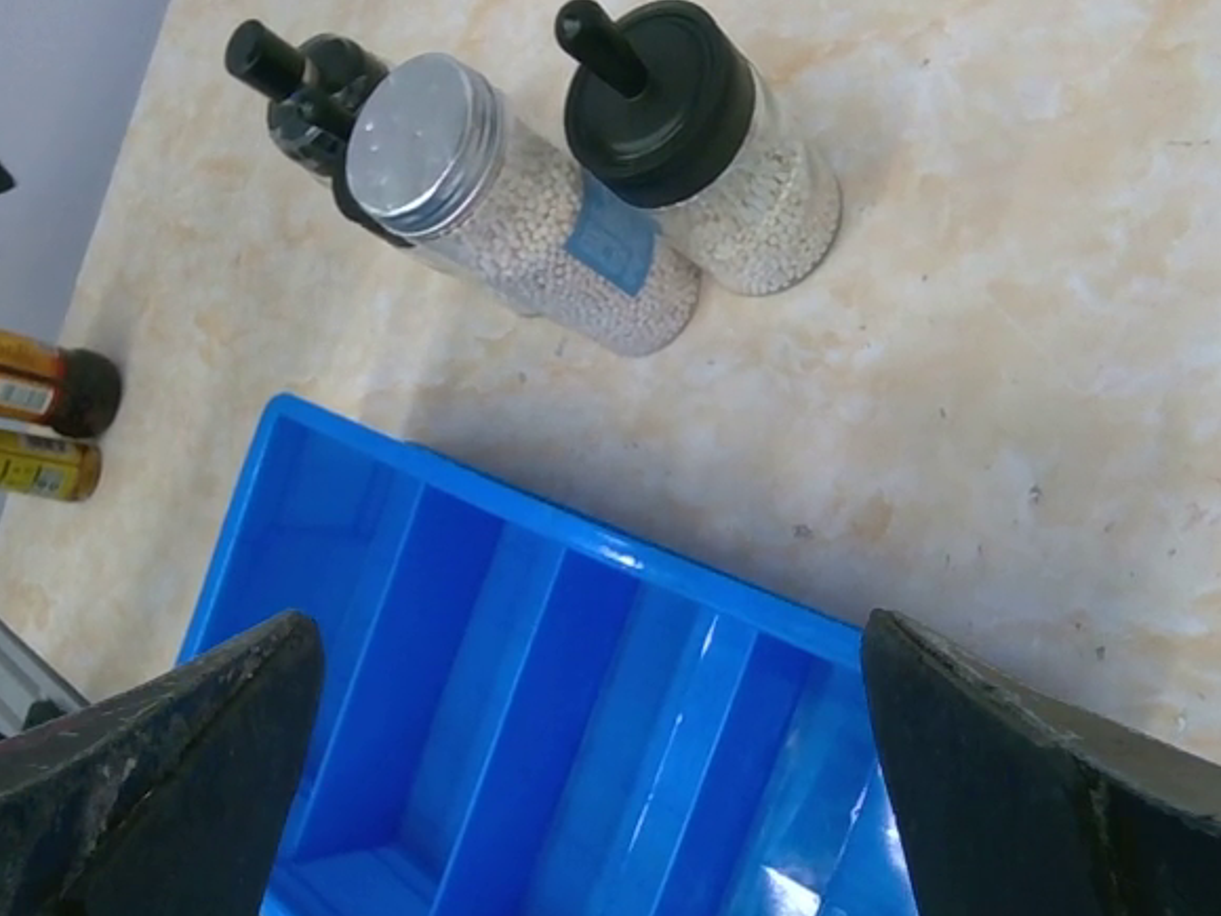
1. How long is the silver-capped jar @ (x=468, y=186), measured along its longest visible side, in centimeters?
15.2 centimeters.
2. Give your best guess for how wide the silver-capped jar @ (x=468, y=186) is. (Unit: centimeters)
Somewhere near 5.2 centimeters.
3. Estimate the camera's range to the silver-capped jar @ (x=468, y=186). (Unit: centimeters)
About 28.7 centimeters.
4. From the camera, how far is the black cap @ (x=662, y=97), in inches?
Approximately 11.4 inches.
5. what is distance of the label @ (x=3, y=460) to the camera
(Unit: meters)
Roughly 0.603 meters from the viewpoint.
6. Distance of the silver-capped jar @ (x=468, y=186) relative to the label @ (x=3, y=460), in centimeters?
Approximately 48.6 centimeters.
